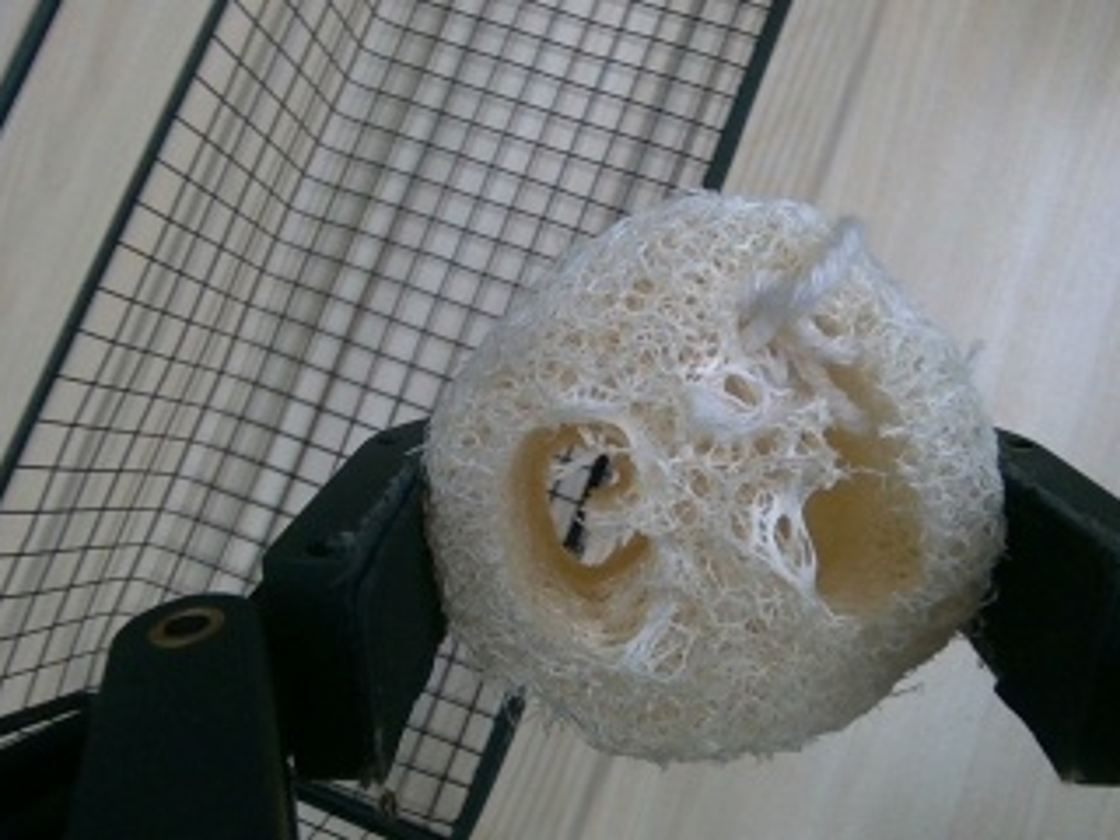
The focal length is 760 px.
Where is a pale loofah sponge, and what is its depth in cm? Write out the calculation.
Pixel: (715, 355)
Endpoints: (494, 674), (914, 314)
Apparent size = sqrt((914 - 494)^2 + (674 - 314)^2) = 553 px
True size: about 5.6 cm
Distance = focal length * true size / apparent size = 760 * 5.6 / 553 = 7.7 cm
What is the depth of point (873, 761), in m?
0.252
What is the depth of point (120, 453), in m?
0.272
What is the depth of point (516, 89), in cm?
28.0
